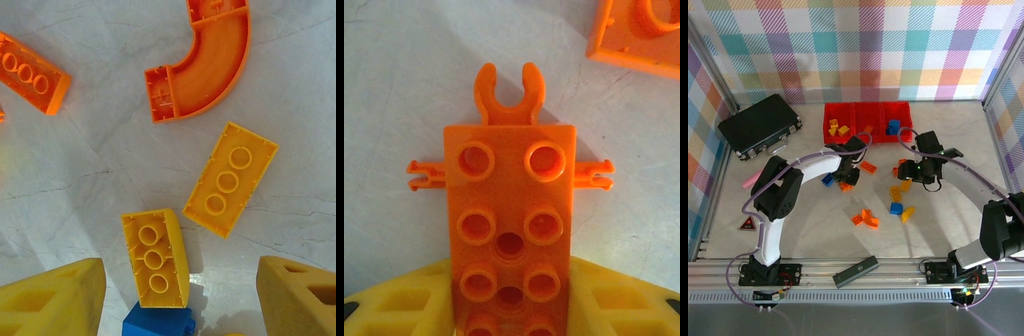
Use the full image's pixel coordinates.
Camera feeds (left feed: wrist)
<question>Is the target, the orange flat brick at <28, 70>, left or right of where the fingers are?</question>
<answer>left</answer>
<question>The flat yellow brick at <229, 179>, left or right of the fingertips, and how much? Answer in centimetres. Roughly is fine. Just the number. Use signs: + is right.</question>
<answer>+3</answer>
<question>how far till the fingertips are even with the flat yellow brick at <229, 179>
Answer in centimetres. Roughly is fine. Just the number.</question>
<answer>8</answer>
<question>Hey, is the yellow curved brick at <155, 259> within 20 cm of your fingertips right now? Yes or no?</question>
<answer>Yes.</answer>
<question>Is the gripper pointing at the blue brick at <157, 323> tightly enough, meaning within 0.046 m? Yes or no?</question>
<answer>No.</answer>
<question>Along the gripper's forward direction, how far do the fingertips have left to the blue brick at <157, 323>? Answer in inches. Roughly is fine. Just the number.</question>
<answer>2</answer>
